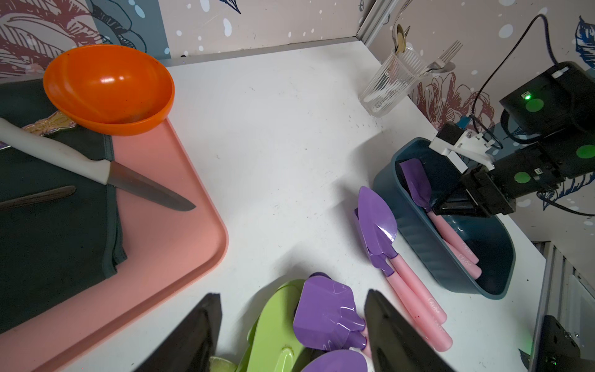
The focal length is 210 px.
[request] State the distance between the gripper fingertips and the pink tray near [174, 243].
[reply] 0.194 m
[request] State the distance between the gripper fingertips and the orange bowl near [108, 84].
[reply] 0.318 m
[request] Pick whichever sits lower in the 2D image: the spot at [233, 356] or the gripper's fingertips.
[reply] the spot at [233, 356]
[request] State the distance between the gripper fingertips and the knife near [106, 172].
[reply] 0.253 m
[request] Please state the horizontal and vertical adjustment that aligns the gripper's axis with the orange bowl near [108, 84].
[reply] left by 0.224 m / up by 0.073 m
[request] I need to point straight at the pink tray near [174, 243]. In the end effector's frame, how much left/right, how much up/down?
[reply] left by 0.134 m / down by 0.076 m
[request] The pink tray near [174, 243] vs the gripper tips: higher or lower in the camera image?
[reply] higher
